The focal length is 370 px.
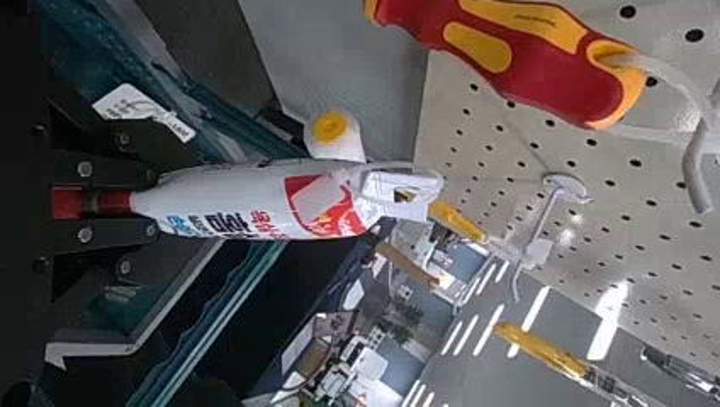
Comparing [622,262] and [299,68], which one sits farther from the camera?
[299,68]

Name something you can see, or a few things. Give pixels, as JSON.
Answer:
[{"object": "tube", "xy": [272, 202]}]

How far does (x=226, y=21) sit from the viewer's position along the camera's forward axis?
43.3 centimetres

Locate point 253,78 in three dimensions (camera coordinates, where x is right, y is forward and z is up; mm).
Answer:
(-152, 516, 182)

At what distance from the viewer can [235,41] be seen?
455 mm

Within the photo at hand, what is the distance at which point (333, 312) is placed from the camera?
1.699m

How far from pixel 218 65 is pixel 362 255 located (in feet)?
4.794

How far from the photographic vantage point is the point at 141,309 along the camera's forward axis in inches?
31.52

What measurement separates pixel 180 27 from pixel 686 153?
0.440 m

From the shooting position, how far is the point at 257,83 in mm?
526

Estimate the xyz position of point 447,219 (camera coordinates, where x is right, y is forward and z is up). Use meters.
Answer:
(0.069, 0.298, -0.010)

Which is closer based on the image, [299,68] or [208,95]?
[208,95]

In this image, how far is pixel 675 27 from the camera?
164mm

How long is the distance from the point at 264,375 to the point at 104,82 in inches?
52.64

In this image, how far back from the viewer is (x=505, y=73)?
123 millimetres

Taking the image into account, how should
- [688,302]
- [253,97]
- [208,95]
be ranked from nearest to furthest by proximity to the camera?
[208,95]
[688,302]
[253,97]

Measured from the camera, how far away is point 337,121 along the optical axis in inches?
10.93

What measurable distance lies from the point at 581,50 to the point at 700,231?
222 mm
